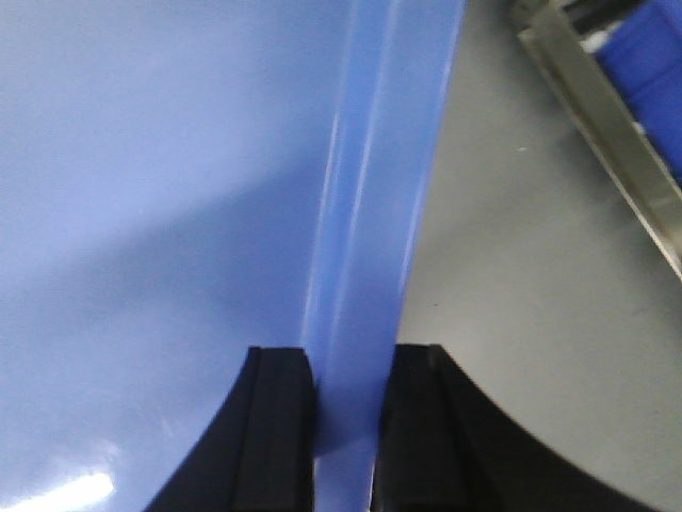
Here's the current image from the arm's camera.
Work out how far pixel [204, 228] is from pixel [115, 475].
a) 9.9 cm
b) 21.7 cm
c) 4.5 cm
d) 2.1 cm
a
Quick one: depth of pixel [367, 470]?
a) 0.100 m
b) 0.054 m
a
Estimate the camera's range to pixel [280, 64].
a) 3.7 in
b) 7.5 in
b
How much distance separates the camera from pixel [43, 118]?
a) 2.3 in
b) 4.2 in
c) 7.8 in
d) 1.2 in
c
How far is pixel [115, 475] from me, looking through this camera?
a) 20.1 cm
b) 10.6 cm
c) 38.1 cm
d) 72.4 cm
a
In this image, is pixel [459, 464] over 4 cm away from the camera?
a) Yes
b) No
a
